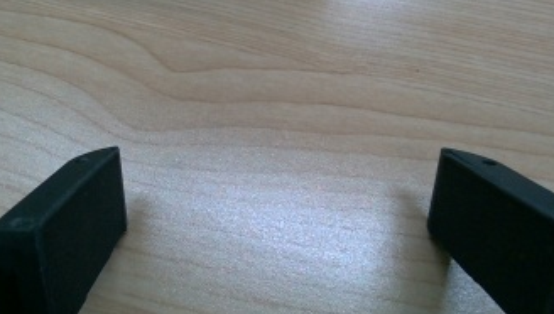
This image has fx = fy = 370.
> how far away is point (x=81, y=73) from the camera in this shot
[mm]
Around 120mm.
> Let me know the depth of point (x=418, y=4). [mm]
Roughly 147mm.
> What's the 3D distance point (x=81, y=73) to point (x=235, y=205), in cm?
It comes to 7.2cm.
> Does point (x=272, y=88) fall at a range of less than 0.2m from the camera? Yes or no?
yes
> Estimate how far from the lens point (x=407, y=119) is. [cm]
It's 12.3cm away.
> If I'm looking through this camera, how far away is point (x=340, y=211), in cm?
I'd estimate 10.7cm.
